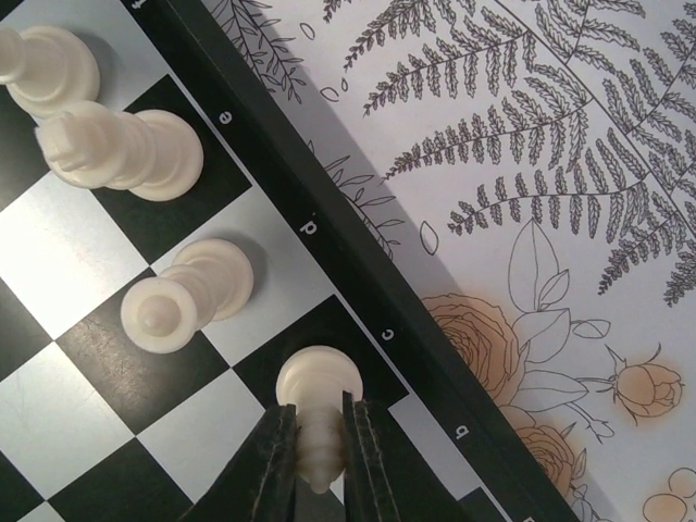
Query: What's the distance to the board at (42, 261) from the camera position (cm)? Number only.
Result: 10.8
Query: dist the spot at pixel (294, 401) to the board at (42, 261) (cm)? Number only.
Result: 6.9
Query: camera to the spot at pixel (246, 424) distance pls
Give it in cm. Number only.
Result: 11.6
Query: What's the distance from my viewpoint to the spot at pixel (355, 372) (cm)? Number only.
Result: 11.0
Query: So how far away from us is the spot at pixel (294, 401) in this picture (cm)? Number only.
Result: 10.5
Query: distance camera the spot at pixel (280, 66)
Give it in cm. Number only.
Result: 12.0
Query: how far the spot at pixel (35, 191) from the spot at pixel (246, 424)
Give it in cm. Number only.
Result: 7.6
